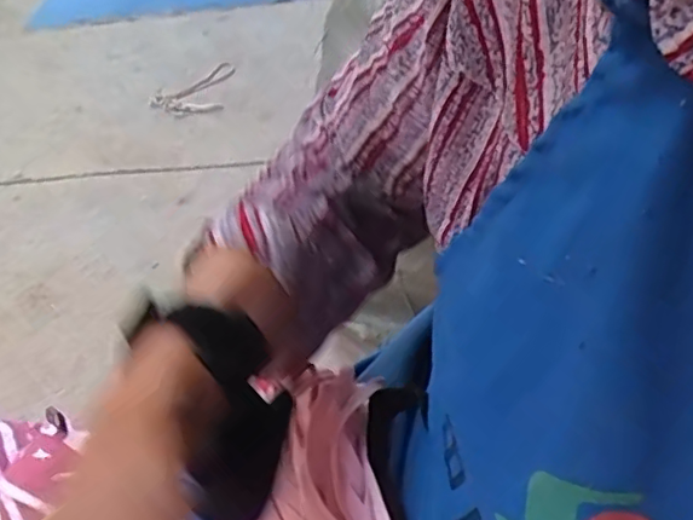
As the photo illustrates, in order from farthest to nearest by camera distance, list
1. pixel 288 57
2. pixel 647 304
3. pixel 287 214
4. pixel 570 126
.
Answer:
pixel 288 57, pixel 287 214, pixel 570 126, pixel 647 304

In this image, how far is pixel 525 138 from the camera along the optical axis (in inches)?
9.77

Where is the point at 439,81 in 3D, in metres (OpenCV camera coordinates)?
(0.038, -0.072, 0.277)

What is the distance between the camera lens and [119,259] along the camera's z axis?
3.866 ft

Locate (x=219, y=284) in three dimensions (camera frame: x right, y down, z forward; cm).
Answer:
(-5.5, 1.1, 29.3)

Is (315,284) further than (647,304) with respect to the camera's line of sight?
Yes

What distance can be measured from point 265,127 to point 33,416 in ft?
2.565

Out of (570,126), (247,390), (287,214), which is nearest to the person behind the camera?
(570,126)

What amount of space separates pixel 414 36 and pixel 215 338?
15.4cm

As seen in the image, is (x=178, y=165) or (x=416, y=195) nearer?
(x=416, y=195)

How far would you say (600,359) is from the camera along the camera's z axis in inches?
8.44

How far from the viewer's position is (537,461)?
243 mm

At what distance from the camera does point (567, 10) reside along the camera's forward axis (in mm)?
233

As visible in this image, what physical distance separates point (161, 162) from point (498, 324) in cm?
123.9

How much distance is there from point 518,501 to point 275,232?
15.4 centimetres

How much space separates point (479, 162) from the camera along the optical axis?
284mm

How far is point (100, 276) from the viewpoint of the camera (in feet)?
3.760

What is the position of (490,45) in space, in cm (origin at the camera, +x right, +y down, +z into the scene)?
(5.5, -8.2, 26.0)

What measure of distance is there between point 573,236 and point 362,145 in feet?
0.445

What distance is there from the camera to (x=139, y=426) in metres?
0.222

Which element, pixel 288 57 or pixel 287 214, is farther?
pixel 288 57

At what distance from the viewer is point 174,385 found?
237mm

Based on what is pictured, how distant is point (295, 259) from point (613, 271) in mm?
151
